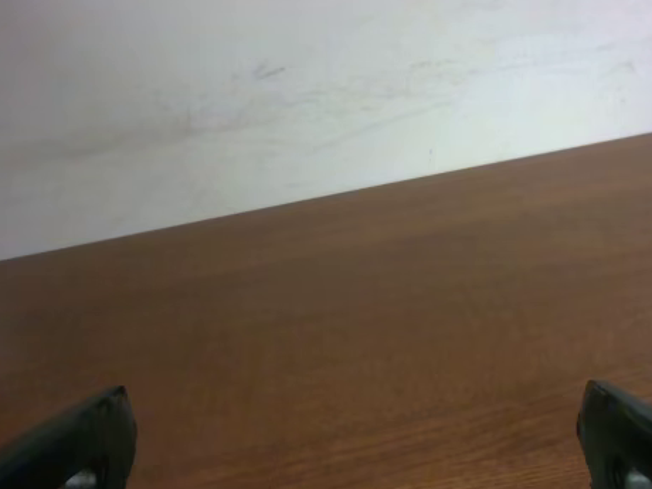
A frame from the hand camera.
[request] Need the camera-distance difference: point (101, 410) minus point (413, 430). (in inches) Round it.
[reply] -8
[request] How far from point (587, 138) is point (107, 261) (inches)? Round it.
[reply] 26
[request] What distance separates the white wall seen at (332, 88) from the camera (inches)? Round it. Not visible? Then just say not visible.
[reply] 22
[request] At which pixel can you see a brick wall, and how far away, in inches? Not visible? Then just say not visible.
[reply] not visible
